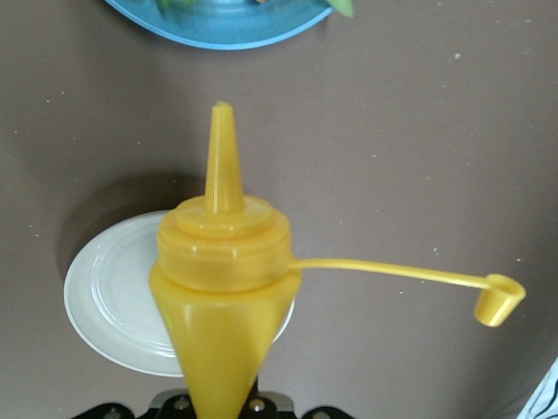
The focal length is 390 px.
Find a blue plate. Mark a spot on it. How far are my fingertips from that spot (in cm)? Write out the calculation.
Where the fingertips would meet: pixel (231, 375), depth: about 16.4 cm
Blue plate: pixel (223, 29), depth: about 24.1 cm
Forward = object depth - fingertip depth = 24.1 - 16.4 = 7.7 cm
Right of the fingertips: about -1.0 cm
Down from the fingertips: about -18.5 cm
Total distance = sqrt(forward^2 + right^2 + down^2) = sqrt(7.7^2 + (-1.0)^2 + (-18.5)^2) = 20.1 cm
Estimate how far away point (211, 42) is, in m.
0.240
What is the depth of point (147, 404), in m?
0.460
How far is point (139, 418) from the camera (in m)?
0.120
